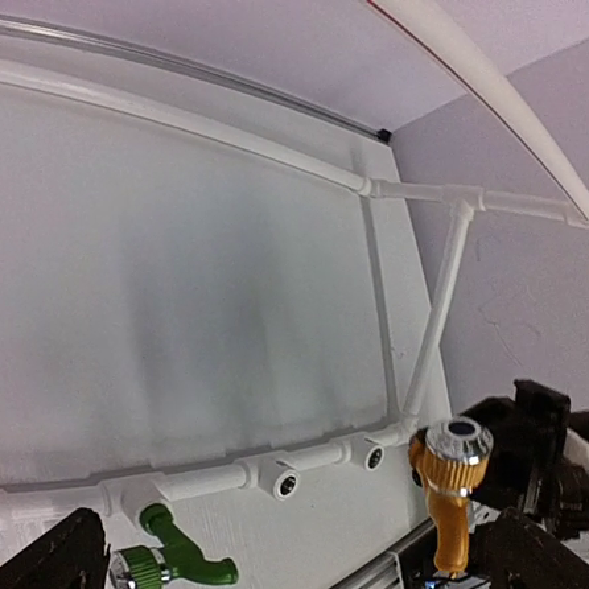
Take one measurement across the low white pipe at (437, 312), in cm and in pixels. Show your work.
Physical size ≈ 33.7 cm
Edge pixels: (407, 428), (466, 203)
Size in the image = √((466 - 407)² + (428 - 203)²) = 233 px
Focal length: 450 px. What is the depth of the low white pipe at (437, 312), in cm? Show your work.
Depth = focal length × physical size / size in the image = 450 × 33.7 / 233 = 65.1 cm
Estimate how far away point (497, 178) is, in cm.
74.9
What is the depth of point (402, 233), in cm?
81.3
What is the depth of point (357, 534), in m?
0.564
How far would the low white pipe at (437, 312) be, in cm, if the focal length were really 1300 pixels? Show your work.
Depth = focal length × physical size / size in the image = 1300 × 33.7 / 233 = 188.0 cm
